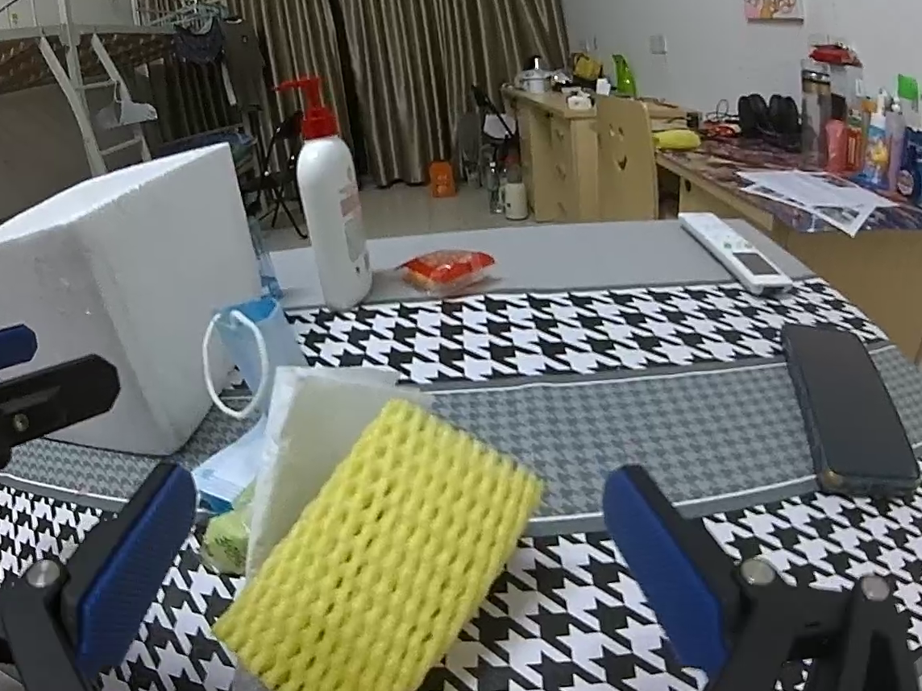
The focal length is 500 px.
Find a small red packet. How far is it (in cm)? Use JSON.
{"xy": [439, 273], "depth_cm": 41.4}
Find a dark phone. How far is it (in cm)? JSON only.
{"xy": [820, 356], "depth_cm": 24.3}
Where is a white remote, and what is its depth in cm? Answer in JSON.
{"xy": [753, 269], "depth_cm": 35.2}
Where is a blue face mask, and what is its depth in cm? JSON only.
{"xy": [256, 334], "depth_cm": 23.2}
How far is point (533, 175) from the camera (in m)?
2.527
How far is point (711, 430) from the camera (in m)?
0.234
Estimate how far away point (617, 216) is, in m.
1.171
